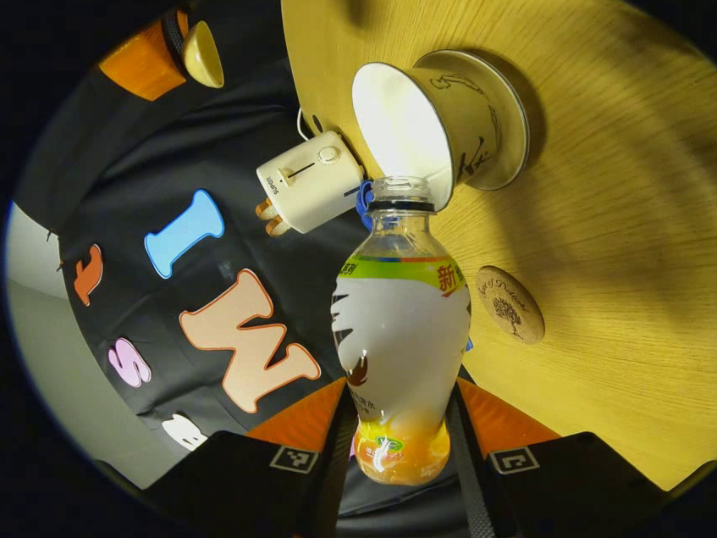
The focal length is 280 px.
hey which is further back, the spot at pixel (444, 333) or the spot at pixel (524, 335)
the spot at pixel (524, 335)

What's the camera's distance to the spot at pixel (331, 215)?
about 50.9 cm

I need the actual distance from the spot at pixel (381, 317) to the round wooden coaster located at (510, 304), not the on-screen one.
about 15.5 cm

